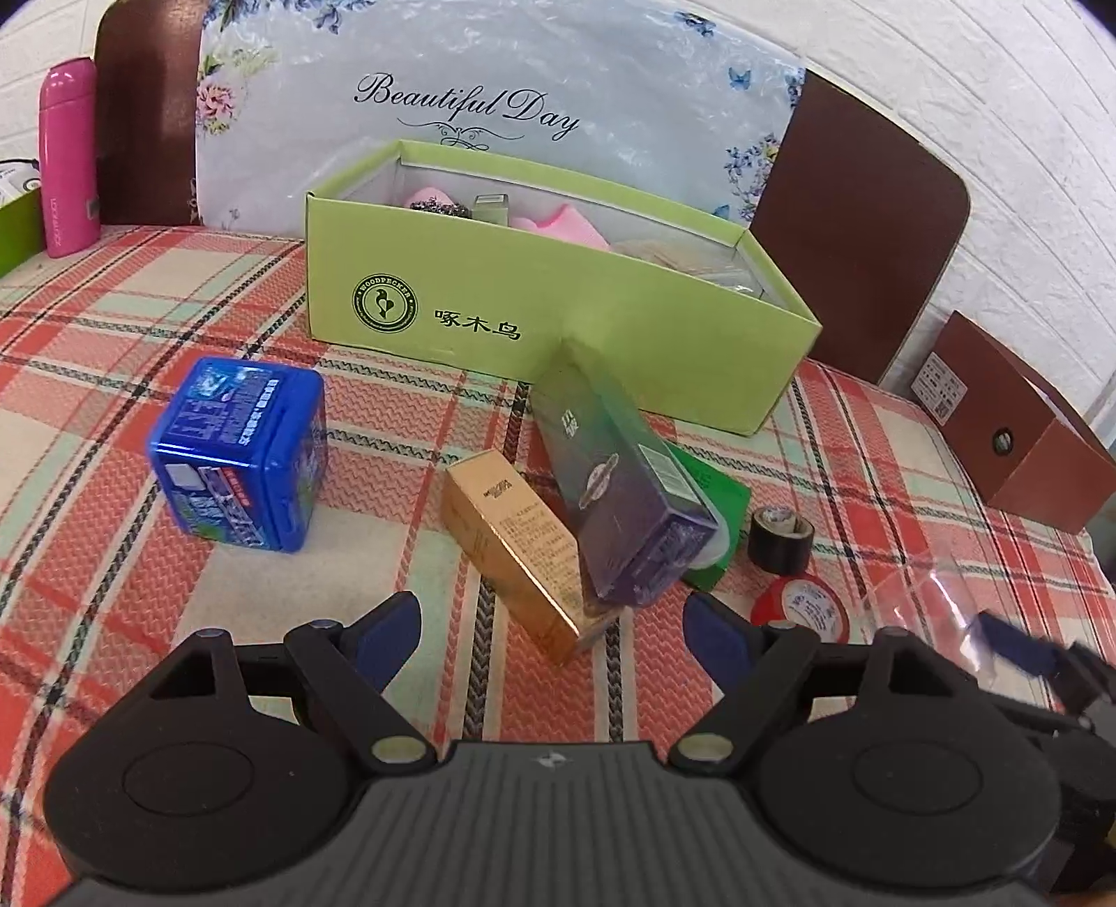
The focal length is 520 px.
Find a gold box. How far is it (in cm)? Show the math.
Location: (516, 544)
Endpoints: (456, 461), (591, 643)
Size in the image = sqrt((591 - 456)^2 + (643 - 461)^2) = 227 px
Real size: about 8.4 cm
Distance from the camera = focal length * real size / size in the image = 520 * 8.4 / 227 = 19.2 cm
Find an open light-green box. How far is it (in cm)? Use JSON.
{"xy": [558, 328], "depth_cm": 26.4}
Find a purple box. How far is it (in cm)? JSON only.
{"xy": [621, 495], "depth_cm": 17.2}
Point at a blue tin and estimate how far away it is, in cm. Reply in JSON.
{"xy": [237, 453], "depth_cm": 14.6}
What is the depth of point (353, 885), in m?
0.036
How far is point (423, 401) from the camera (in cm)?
25.9
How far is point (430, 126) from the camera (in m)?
0.325
